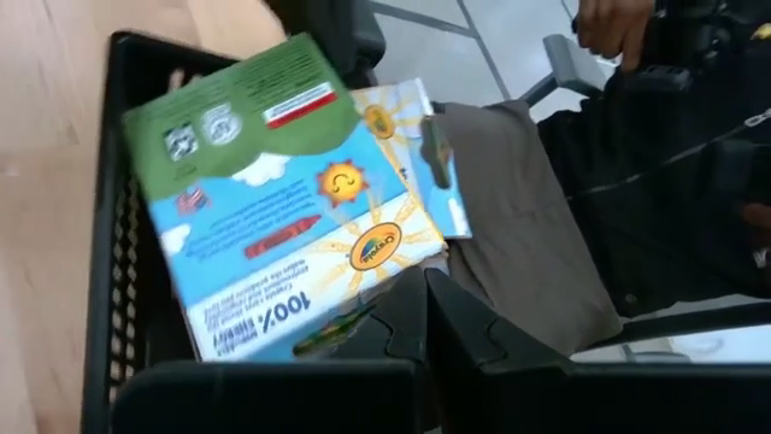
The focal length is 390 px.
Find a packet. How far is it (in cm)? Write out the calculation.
Pixel: (293, 222)
Edge pixels: (166, 257), (384, 154)
Size in the image = sqrt((384 - 166)**2 + (257 - 154)**2) = 241 px
Actual size ~ 7.2 cm
Depth = focal length * actual size / size in the image = 390 * 7.2 / 241 = 11.7 cm
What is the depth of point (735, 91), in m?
0.553
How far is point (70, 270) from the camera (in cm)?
14.5
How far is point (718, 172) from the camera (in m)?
0.532
